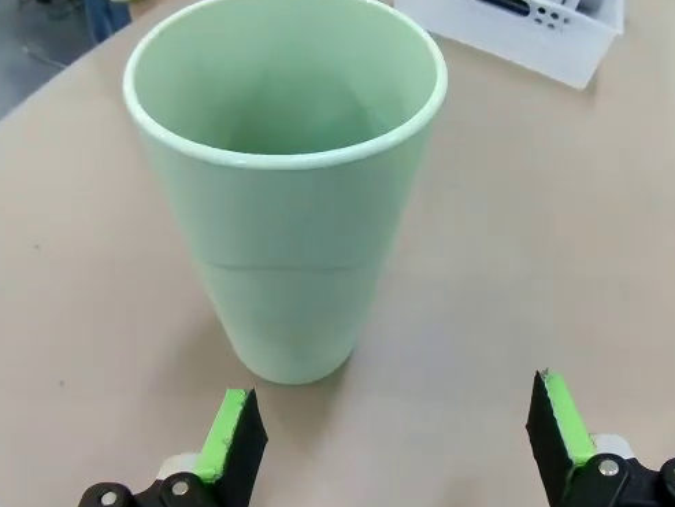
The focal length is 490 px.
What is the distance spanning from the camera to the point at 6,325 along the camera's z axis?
0.242 m

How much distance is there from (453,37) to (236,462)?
16.67 inches

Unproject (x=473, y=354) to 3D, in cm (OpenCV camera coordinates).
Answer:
(7.2, 5.3, 25.1)

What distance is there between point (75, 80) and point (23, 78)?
1889mm

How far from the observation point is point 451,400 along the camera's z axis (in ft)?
0.775

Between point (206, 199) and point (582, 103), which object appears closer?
point (206, 199)

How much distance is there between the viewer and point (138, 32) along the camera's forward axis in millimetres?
410

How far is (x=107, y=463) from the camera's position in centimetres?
20.7

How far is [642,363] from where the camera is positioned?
0.250 m

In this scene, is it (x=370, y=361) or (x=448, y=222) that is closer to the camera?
(x=370, y=361)

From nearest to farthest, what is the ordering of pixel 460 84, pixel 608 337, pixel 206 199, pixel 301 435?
pixel 206 199 → pixel 301 435 → pixel 608 337 → pixel 460 84

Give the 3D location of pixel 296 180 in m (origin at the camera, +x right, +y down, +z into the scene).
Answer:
(-0.009, -0.016, 0.108)

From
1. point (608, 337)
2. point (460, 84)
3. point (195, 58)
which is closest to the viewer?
point (195, 58)

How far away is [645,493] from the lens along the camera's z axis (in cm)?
8.3

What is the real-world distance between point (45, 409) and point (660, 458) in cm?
33.2

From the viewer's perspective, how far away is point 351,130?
185mm

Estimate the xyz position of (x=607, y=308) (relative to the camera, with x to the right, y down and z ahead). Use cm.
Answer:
(16.5, 3.4, 27.0)

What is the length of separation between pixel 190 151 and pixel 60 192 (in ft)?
0.819

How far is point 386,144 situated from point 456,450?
172 millimetres

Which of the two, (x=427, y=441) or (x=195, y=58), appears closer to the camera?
(x=195, y=58)

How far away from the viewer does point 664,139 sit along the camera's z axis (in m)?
0.374

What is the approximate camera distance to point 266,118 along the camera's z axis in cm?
18.4

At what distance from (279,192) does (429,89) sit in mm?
54
